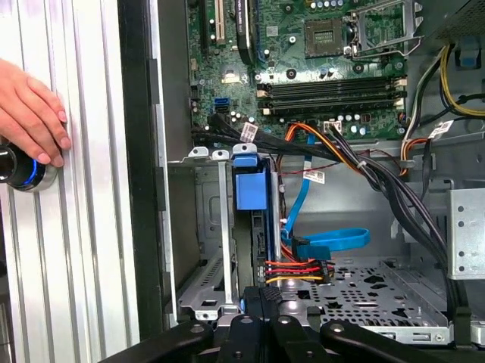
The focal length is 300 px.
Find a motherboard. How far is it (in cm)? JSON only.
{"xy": [275, 63], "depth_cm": 34.9}
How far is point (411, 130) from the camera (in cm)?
32.4
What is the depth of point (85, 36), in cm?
39.8
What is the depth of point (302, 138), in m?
0.346
